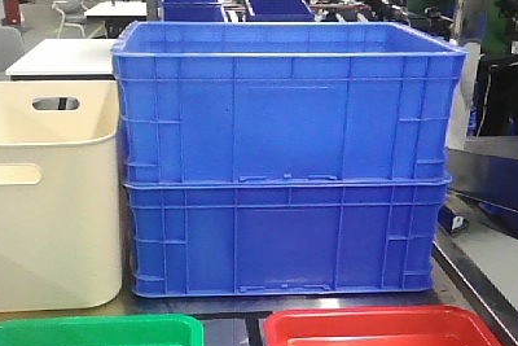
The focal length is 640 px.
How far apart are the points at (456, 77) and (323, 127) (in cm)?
17.1
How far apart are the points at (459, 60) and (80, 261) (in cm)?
52.3
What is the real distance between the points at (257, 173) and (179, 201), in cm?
10.5
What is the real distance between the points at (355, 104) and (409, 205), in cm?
15.2
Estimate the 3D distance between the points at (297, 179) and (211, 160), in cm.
11.0
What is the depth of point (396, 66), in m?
0.76
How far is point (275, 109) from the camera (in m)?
0.77
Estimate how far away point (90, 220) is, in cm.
77.6
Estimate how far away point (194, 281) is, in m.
0.86
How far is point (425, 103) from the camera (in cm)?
78.2
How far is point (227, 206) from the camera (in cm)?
82.2
